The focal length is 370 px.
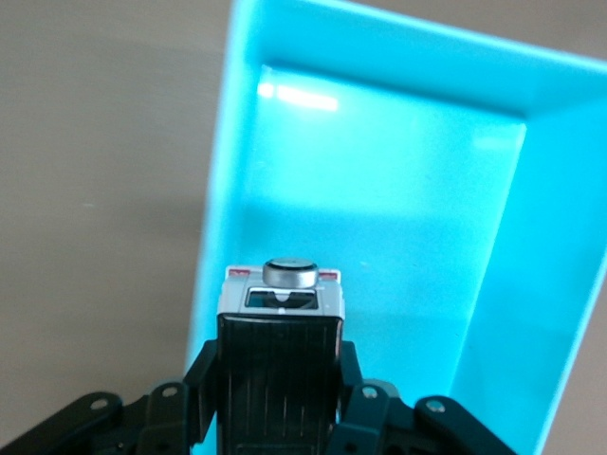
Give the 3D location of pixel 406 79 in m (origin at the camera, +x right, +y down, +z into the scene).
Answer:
(0.072, -0.107, 0.261)

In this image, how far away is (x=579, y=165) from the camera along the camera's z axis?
24.3cm

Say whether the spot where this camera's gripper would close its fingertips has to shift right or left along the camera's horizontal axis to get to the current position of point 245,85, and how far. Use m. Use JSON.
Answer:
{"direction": "left", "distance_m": 0.025}

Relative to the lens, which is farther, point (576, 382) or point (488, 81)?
point (576, 382)

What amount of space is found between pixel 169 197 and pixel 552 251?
28.6 cm

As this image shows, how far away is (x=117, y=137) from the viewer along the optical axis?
0.277 m

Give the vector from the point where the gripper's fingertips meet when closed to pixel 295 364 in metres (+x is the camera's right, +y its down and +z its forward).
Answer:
(0.007, -0.012, -0.035)

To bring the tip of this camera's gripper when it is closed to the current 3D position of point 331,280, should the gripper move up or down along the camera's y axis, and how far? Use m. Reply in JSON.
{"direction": "up", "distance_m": 0.038}

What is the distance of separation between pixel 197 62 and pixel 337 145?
12.2cm

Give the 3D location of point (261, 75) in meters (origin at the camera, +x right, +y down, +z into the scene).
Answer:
(-0.033, -0.114, 0.270)

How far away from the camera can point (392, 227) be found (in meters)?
0.311

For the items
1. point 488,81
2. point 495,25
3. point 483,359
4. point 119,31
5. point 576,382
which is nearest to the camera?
point 488,81

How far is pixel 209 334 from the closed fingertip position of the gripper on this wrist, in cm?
7.6

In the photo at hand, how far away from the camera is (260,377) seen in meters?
0.129

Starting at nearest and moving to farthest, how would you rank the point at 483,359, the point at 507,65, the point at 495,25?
the point at 507,65
the point at 495,25
the point at 483,359

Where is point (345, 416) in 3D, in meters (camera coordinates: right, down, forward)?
(0.011, 0.053, 0.102)

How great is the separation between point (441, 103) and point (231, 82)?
17.8 centimetres

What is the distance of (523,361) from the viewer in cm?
26.7

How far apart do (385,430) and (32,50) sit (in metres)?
0.328

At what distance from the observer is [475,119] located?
297 mm

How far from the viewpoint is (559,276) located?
24.7 centimetres

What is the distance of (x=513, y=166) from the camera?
0.307 meters

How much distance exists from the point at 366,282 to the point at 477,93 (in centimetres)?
17.0

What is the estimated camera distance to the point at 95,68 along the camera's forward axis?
0.267 metres

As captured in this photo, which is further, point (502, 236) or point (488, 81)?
point (502, 236)

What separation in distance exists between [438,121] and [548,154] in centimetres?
8.4

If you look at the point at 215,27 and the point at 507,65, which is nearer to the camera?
the point at 507,65
